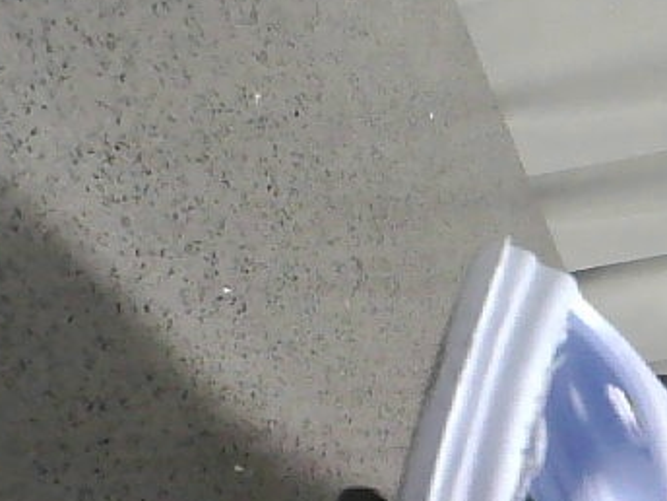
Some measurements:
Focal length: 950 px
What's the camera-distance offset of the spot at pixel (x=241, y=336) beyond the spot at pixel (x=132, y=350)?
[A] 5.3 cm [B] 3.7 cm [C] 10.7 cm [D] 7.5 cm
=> [A] 5.3 cm
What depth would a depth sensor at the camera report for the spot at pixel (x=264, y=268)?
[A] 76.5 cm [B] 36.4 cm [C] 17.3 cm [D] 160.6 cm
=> [B] 36.4 cm
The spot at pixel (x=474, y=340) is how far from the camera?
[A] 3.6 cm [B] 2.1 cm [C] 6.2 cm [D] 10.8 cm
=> [D] 10.8 cm
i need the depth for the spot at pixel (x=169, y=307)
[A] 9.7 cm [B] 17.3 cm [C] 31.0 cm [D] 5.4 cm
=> [C] 31.0 cm
